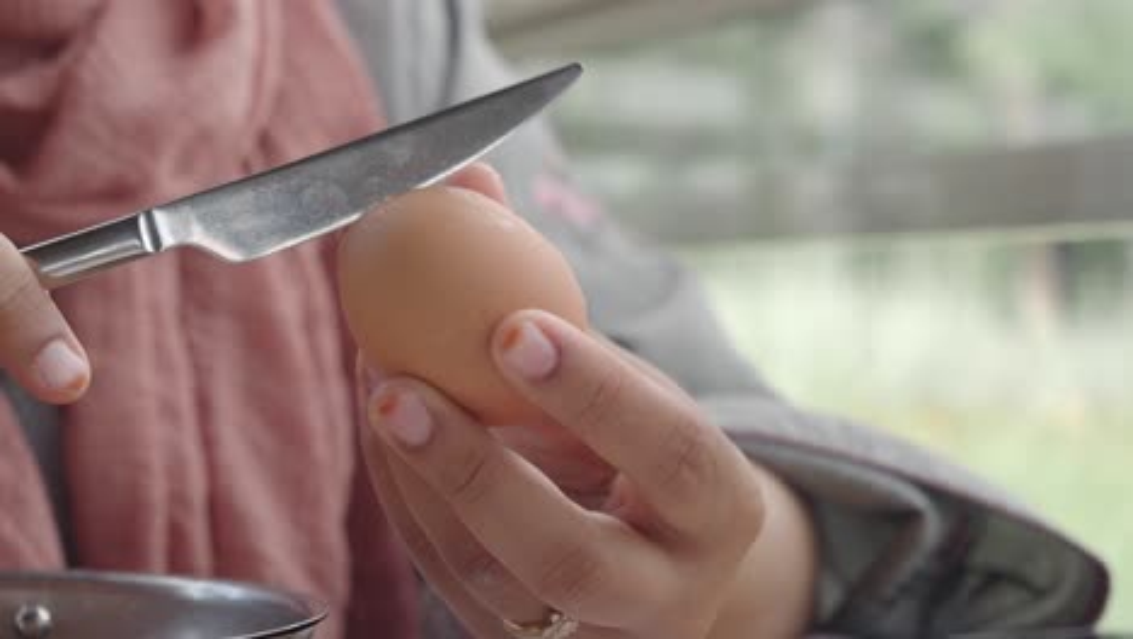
**Question:** Depth of the knife near (301, 190) from the viewer?
A) 52.0 cm B) 83.7 cm C) 20.1 cm D) 32.3 cm
**Answer:** A

**Question:** Depth reading at point (211, 204)?
A) 85.1 cm B) 51.1 cm
**Answer:** B

**Question:** Please report the distance between the lens and point (470, 235).
A) 180.7 cm B) 120.1 cm C) 79.9 cm D) 53.1 cm
**Answer:** D

**Question:** Estimate how far the knife near (301, 190) lies from point (562, 383) in the physical scene.
A) 2.0 cm B) 7.2 cm C) 3.8 cm D) 13.8 cm
**Answer:** B

